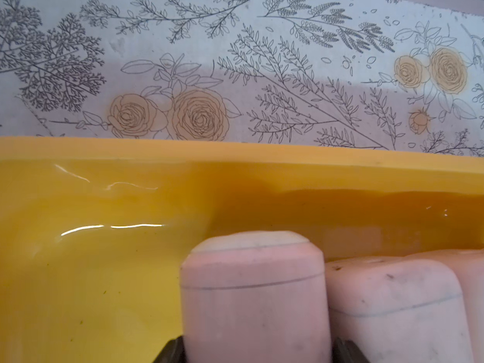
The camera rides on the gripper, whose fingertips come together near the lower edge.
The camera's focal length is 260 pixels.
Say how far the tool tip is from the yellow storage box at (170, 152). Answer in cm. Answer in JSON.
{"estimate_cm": 7.8}
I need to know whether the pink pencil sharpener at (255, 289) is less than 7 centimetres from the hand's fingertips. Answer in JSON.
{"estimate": true}
